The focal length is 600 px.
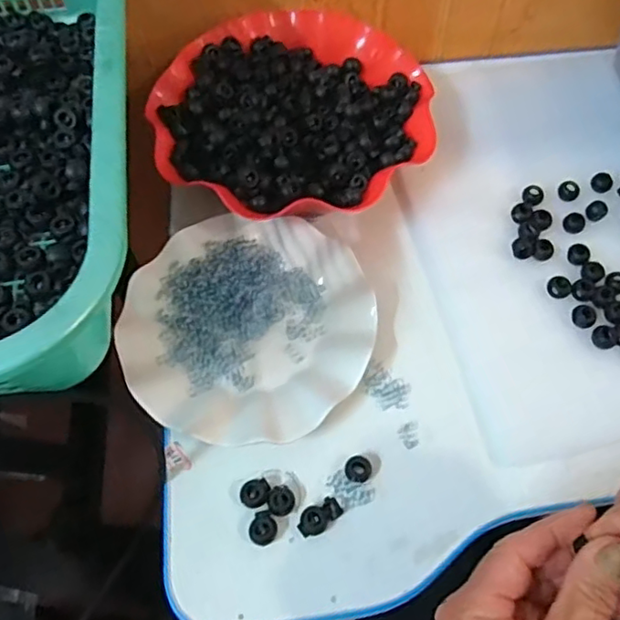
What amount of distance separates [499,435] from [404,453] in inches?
2.71

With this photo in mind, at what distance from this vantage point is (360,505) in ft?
1.311

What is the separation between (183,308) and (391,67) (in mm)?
287

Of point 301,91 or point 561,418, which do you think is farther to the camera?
point 301,91

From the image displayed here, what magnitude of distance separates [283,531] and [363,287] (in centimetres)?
18.1

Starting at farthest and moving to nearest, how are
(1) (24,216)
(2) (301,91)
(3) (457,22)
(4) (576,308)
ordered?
(3) (457,22) → (2) (301,91) → (4) (576,308) → (1) (24,216)

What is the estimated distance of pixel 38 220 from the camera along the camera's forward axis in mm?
382

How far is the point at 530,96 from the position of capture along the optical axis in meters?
0.573

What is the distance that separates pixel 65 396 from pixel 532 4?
58.3 centimetres

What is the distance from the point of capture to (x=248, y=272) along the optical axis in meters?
0.468

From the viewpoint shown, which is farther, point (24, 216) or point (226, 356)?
point (226, 356)

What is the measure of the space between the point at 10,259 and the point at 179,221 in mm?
168

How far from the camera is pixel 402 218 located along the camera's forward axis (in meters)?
0.509

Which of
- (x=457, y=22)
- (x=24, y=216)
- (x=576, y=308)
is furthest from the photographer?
(x=457, y=22)

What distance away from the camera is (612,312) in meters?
0.441

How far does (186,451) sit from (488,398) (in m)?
0.217

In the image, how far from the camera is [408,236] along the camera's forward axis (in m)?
0.499

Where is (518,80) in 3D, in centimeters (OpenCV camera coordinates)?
(21.2, -23.3, 58.5)

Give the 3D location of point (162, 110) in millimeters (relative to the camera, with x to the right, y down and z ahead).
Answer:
(-123, -169, 507)

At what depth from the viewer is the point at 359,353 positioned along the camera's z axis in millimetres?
431

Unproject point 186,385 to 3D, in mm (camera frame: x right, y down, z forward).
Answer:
(-87, 54, 438)

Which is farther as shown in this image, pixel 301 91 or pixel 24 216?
pixel 301 91

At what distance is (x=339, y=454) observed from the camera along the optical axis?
416 millimetres
